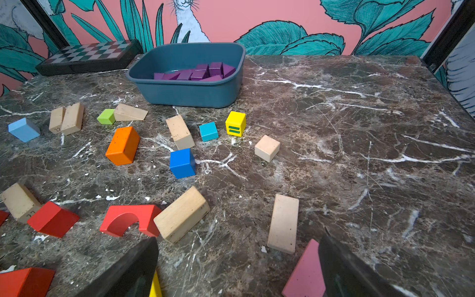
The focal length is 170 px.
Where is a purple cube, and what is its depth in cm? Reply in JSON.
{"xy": [216, 65], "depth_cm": 40.6}
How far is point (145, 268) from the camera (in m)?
0.084
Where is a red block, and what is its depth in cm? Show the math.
Pixel: (122, 215)
Opposite edges: (103, 220), (153, 220)
Apparent size = 153 - 103 = 50 px
Real size ≈ 6.3 cm
Depth = focal length · real size / apparent size = 170 · 6.3 / 50 = 21.4 cm
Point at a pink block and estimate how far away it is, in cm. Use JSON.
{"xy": [305, 283], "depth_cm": 16.2}
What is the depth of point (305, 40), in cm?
47.9
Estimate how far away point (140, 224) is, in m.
0.196
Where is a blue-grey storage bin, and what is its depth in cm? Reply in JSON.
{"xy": [169, 58], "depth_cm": 43.8}
